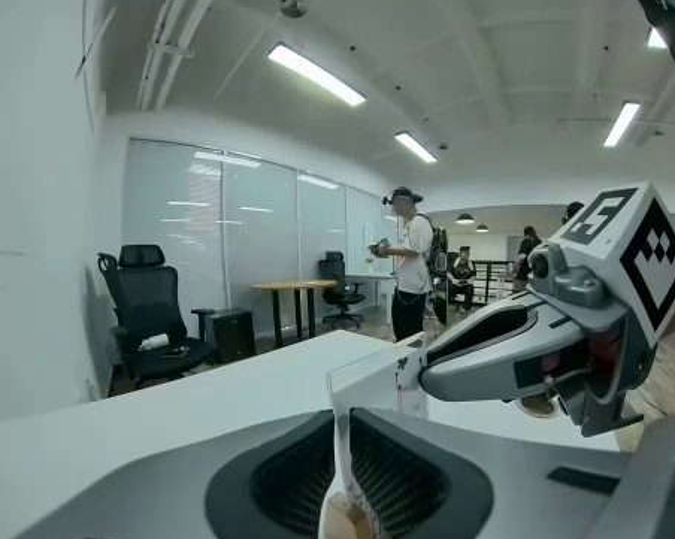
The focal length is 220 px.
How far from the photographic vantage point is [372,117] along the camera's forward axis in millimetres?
3378

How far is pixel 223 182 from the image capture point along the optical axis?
232.8 cm

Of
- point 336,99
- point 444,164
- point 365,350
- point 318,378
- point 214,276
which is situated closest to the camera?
point 318,378

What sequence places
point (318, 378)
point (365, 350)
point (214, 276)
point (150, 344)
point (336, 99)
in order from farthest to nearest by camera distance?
1. point (336, 99)
2. point (214, 276)
3. point (150, 344)
4. point (365, 350)
5. point (318, 378)

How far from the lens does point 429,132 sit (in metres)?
3.846

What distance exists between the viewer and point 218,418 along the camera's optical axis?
10.29 inches

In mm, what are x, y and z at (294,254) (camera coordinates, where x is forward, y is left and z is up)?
(3017, 567, 206)

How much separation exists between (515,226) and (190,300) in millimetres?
7053

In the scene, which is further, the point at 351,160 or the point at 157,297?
the point at 351,160

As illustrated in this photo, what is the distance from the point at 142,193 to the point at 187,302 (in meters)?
1.156

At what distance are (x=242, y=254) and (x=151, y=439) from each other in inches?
97.89

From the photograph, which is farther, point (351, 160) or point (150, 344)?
point (351, 160)

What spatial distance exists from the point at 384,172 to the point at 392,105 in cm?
163.0

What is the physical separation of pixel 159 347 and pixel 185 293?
941mm

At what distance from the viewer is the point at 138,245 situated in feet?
4.336

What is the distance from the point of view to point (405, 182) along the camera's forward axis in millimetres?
5244

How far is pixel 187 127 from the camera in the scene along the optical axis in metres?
1.993

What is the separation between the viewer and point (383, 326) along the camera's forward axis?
3080mm

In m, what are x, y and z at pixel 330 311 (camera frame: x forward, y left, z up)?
(3.385, 0.102, -0.635)

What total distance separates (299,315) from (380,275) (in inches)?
53.49

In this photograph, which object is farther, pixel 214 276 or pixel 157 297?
pixel 214 276

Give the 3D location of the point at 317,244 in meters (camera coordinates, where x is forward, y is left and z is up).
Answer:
(3.308, 0.292, 0.373)

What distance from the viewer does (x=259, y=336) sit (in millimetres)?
2610
